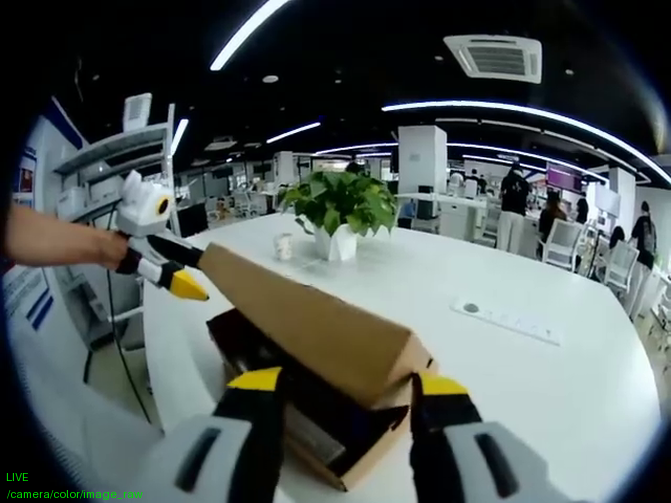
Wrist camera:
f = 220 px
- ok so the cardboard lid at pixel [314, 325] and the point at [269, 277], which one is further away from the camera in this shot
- the point at [269, 277]
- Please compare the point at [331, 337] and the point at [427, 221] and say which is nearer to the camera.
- the point at [331, 337]
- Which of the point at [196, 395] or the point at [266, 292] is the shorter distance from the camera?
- the point at [266, 292]
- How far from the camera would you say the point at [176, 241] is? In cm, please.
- about 25.7 centimeters
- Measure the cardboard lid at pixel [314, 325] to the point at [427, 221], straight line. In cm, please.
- about 435.8 centimeters
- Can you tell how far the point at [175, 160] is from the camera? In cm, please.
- about 426.1 centimeters
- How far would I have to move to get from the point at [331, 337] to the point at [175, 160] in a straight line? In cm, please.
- about 705.7 centimeters
